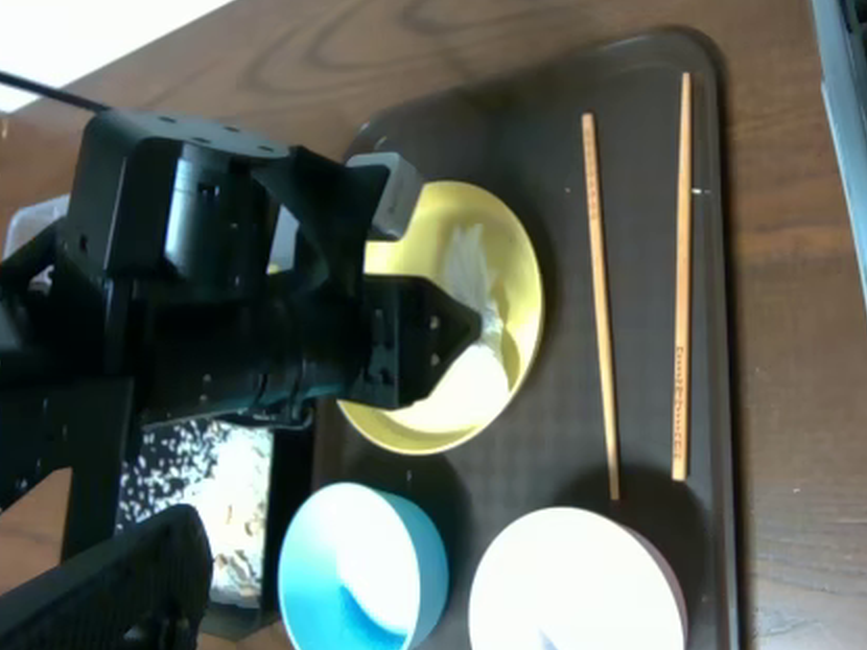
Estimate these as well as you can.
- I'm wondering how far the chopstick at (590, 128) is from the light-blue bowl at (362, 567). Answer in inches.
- ~12.9 in
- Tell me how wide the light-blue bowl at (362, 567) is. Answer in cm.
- ~11.6 cm
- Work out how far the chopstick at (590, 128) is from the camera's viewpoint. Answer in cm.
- ~43.3 cm
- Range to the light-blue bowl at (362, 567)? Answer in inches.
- ~17.9 in
